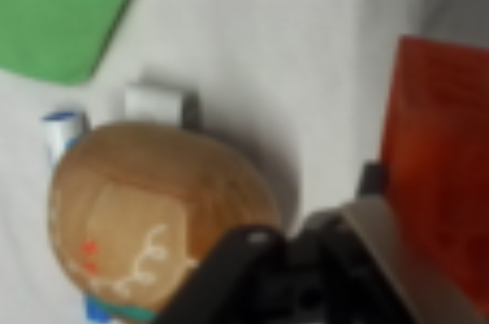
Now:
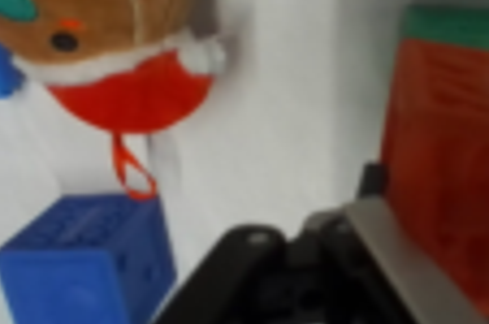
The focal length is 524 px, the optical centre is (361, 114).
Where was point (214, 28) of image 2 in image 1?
hidden
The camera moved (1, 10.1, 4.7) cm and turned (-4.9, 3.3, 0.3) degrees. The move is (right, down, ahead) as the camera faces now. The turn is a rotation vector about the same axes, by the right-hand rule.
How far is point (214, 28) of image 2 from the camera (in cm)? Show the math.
Same point in image 1: hidden, so can't triangulate
Depth by eye ≈ 23.7 cm
